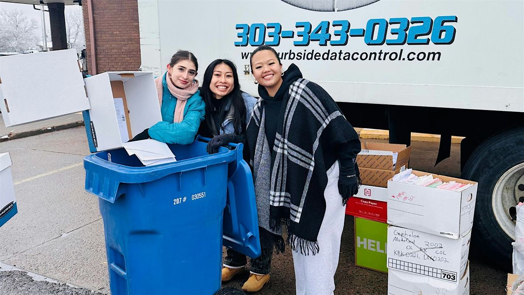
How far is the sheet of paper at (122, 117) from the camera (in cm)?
283.2
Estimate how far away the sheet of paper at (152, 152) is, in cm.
245.5
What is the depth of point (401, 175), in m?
2.881
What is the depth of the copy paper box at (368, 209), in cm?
325.4
